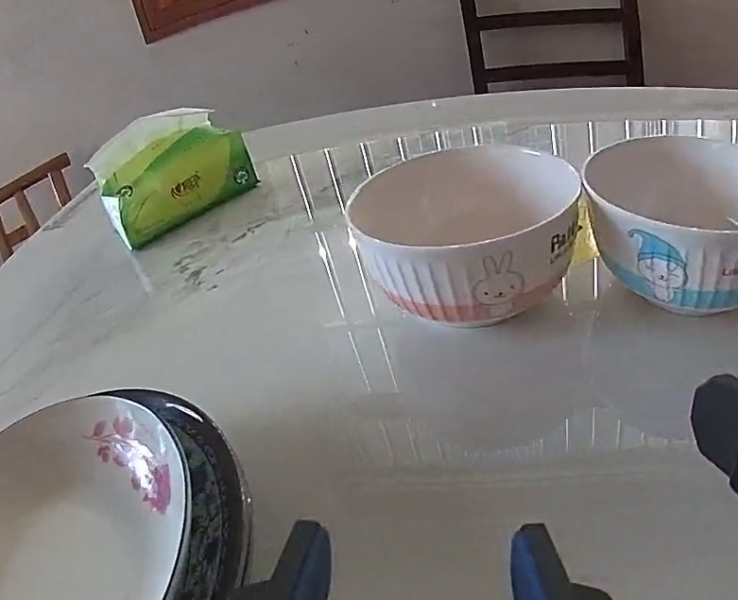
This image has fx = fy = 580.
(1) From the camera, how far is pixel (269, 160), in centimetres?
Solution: 58.5 cm
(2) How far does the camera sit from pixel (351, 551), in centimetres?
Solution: 19.6 cm
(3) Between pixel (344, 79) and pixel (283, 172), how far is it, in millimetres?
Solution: 717 mm
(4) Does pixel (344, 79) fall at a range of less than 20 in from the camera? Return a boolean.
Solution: false
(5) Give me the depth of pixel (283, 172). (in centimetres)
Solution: 54.2 cm
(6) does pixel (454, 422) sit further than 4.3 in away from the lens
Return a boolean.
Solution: true
